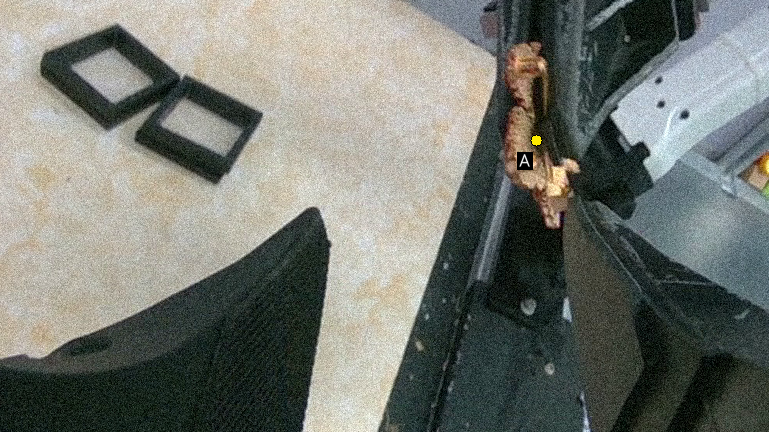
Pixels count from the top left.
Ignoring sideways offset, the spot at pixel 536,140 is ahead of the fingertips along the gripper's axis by 2.2 cm.
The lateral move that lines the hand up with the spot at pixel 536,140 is 2.0 cm to the right.
